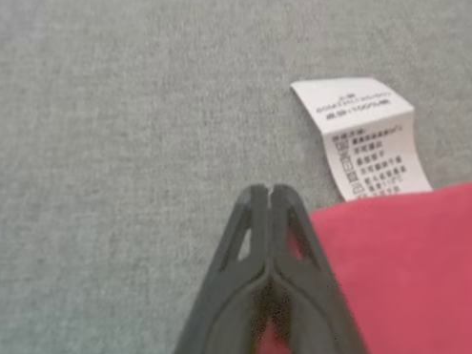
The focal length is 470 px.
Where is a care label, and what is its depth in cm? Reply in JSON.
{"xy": [366, 138], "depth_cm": 12.7}
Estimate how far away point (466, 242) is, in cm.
11.8
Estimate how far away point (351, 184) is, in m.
0.125
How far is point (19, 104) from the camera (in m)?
0.136
